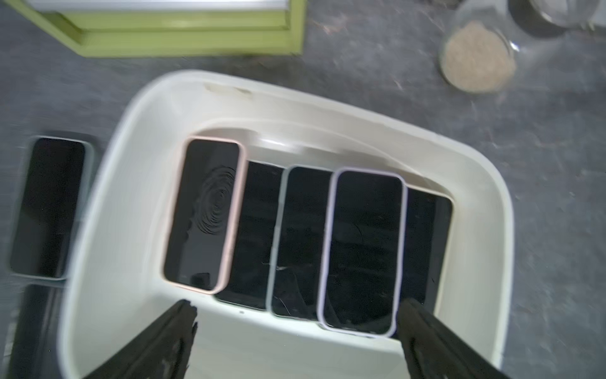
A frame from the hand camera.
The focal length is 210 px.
Relative to the claw's center line in the wrist camera, how far up or down is the shallow white plastic storage box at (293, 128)?
About 3.9 cm up.
How far left or right of the fingertips is the shallow white plastic storage box?
About 0.6 cm to the left.
Need depth of the shallow white plastic storage box from the camera.
Roughly 23.5 cm.
